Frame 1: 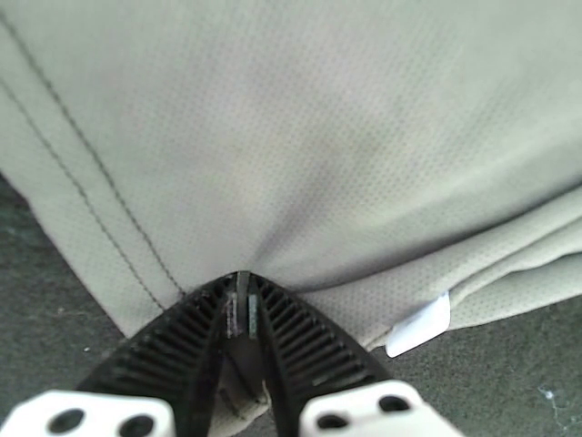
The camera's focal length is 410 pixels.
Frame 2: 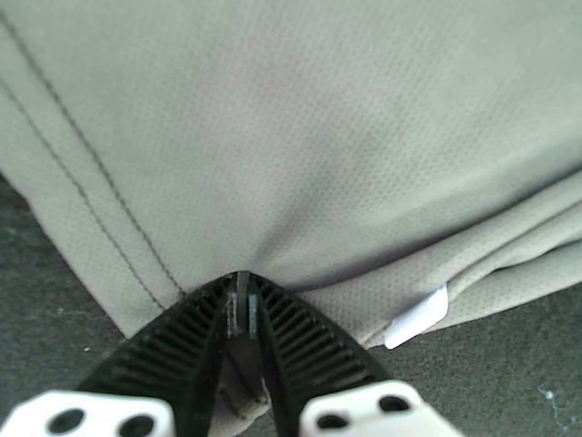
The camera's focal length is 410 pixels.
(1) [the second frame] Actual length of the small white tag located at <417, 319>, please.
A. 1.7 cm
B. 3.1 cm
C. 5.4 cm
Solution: B.
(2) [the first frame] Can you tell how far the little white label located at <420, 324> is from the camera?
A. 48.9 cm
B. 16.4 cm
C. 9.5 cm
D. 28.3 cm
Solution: B.
